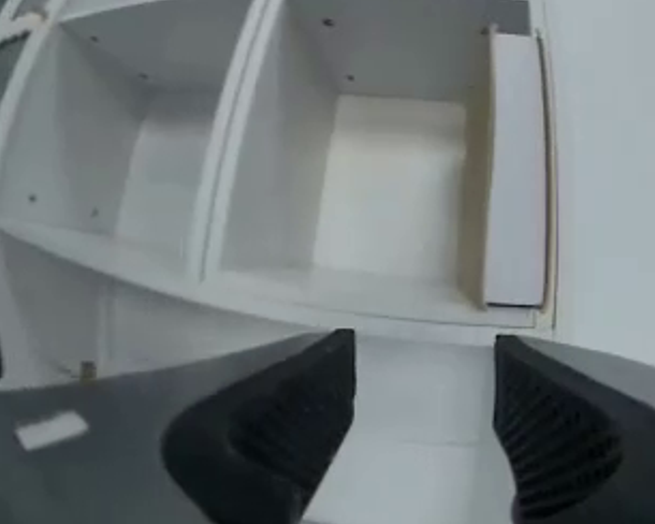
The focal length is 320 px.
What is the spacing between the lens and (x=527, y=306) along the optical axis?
193mm

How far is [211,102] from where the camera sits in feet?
1.849

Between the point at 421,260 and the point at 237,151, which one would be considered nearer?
the point at 237,151

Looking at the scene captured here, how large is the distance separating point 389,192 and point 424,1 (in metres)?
0.276

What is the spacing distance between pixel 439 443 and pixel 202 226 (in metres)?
0.428

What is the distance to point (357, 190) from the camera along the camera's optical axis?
490 millimetres

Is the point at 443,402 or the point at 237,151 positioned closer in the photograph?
the point at 237,151

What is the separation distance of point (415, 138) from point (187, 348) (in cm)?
50.7

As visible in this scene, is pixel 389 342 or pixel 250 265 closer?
pixel 250 265

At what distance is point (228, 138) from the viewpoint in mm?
281

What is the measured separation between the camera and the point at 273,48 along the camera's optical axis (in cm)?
28.9

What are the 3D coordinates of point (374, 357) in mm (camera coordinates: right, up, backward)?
(64, -139, -475)

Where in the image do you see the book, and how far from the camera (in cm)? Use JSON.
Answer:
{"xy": [512, 166], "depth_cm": 18.3}

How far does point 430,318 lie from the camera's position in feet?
0.750

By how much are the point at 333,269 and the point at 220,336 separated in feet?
0.724

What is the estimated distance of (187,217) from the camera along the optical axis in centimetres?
57.1

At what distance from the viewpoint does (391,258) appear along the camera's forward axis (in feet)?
1.556

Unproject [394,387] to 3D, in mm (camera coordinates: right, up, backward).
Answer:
(89, -184, -467)
